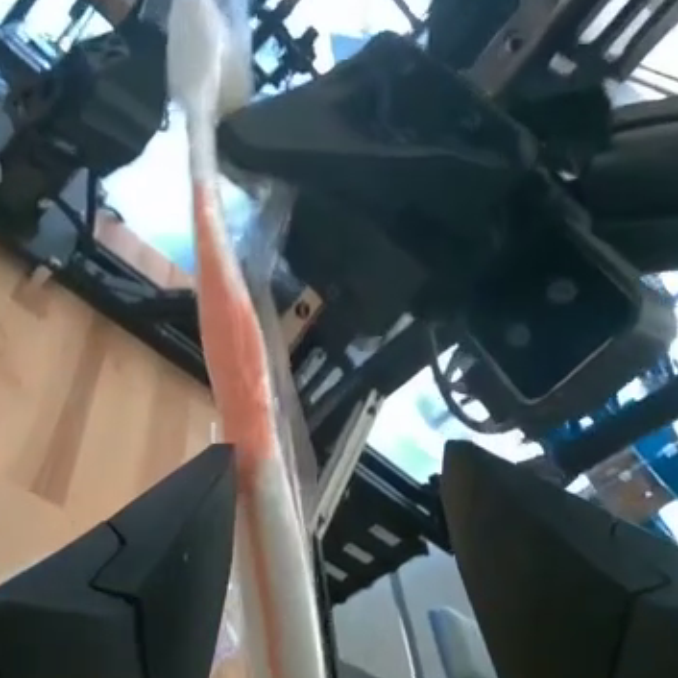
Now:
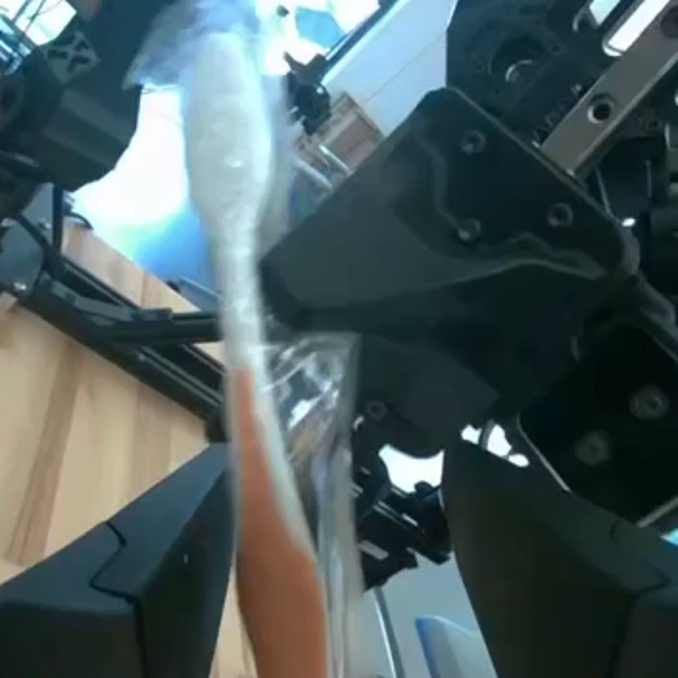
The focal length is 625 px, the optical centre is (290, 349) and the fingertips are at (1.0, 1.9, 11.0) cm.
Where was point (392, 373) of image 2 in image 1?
[340, 247]
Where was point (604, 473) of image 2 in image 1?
[529, 355]
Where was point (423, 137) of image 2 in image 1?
[371, 66]
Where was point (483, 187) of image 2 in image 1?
[414, 101]
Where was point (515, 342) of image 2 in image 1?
[439, 225]
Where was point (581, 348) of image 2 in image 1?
[503, 242]
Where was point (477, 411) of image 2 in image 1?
[412, 287]
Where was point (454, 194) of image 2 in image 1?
[394, 110]
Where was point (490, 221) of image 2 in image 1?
[420, 128]
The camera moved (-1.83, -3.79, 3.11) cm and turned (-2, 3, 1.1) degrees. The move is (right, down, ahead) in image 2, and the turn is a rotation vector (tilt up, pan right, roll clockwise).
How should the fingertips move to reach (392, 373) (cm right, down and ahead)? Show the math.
In image 1: (340, 247)
Lens distortion: small
Without the rotation = (340, 247) rotated by (2, -3, -1.1) degrees = (305, 224)
Shift in y = 224 - 373 = -149 px
Pixels from centre = 224 - 349 = -125 px
Depth = (focal length * move down - pixels from centre * move ahead) / shift = (625 * (-3.79) - (-125) * 3.11) / (-149) = (-2368.75 - (-388.75)) / (-149) = -1980 / (-149) = 13.3 cm
Right of the camera = (x - centre x) * depth / focal length = (392 - 290) * 13.3 / 625 = 2.2 cm
Down from the camera = (y - centre y) * depth / focal length = (373 - 349) * 13.3 / 625 = 0.5 cm
Offset = (right, down, depth) - fingertips = (2.2, 0.5, 13.3) - (1.0, 1.9, 11.0) = (1.2, -1.4, 2.3) cm
Would the fingertips close on that exact spot? no
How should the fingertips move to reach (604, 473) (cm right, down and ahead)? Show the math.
In image 1: (529, 355)
Lens distortion: small
Without the rotation = (529, 355) rotated by (2, -3, -1.1) degrees = (492, 329)
Shift in y = 329 - 473 = -144 px
Pixels from centre = 329 - 349 = -20 px
Depth = (focal length * move down - pixels from centre * move ahead) / shift = (625 * (-3.79) - (-20) * 3.11) / (-144) = (-2368.75 - (-62.2)) / (-144) = -2306.55 / (-144) = 16.0 cm
Right of the camera = (x - centre x) * depth / focal length = (604 - 290) * 16.0 / 625 = 8.0 cm
Down from the camera = (y - centre y) * depth / focal length = (473 - 349) * 16.0 / 625 = 3.2 cm
Offset = (right, down, depth) - fingertips = (8.0, 3.2, 16.0) - (1.0, 1.9, 11.0) = (7.0, 1.3, 5.0) cm
Would the fingertips close on that exact spot? no
